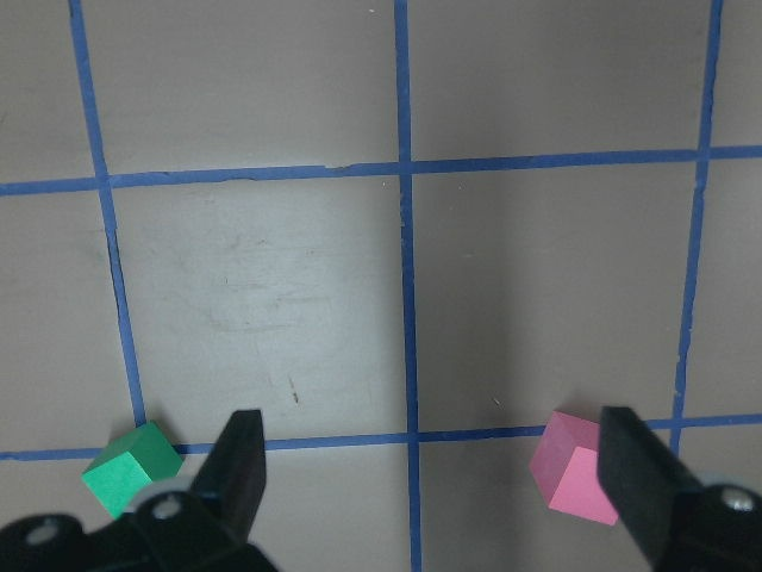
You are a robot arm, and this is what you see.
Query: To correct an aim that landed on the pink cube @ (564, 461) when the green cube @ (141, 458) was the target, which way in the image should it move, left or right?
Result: Left.
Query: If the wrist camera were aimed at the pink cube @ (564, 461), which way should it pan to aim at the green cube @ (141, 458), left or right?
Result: Left.
